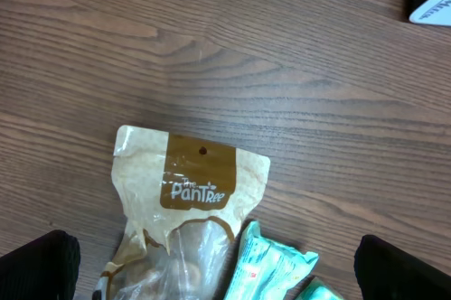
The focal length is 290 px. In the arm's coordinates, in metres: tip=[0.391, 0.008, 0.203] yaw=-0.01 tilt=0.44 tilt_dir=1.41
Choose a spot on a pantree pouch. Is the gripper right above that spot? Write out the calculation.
Pantree pouch: at (190, 181)
Where the gripper would land: (199, 180)
Gap right in the picture ≈ -0.008 m
Gap up in the picture ≈ 0.000 m
Picture right, in the arm's axes = (cos(yaw), sin(yaw)) = (cos(-0.01), sin(-0.01)) = (1.000, -0.010)
Picture up, in the arm's axes = (-sin(yaw), cos(yaw)) = (0.010, 1.000)
Move = gap right × picture right + gap up × picture up = -0.008 × (1.000, -0.010) + 0.000 × (0.010, 1.000) = (-0.008, 0.000) m
Target = tip + move = (0.391, 0.008) + (-0.008, 0.000) = (0.383, 0.008) m
Distance to move = √((-0.008)² + 0.000²) = 0.008 m
Lined up (within 0.02 m)? 0.008 < 0.02, so yes
